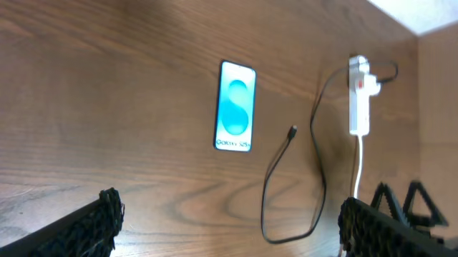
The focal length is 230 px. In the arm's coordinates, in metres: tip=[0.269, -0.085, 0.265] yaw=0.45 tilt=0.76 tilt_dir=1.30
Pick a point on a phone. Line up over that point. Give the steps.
Phone: pixel (237, 75)
Where the gripper would land: (126, 165)
Offset right in the picture ≈ 0.181 m
Offset up in the picture ≈ 0.160 m
Picture right, in the arm's axes = (cos(yaw), sin(yaw)) = (cos(0.45), sin(0.45)) = (0.900, 0.435)
Picture up, in the arm's axes = (-sin(yaw), cos(yaw)) = (-0.435, 0.900)
Move = offset right × picture right + offset up × picture up = 0.181 × (0.900, 0.435) + 0.160 × (-0.435, 0.900) = (0.093, 0.223) m
Target = tip + move = (0.269, -0.085) + (0.093, 0.223) = (0.362, 0.138) m
Length of the move = √(0.093² + 0.223²) = 0.242 m
Lined up to begin with (within 0.02 m)? 0.242 ≥ 0.02, so no
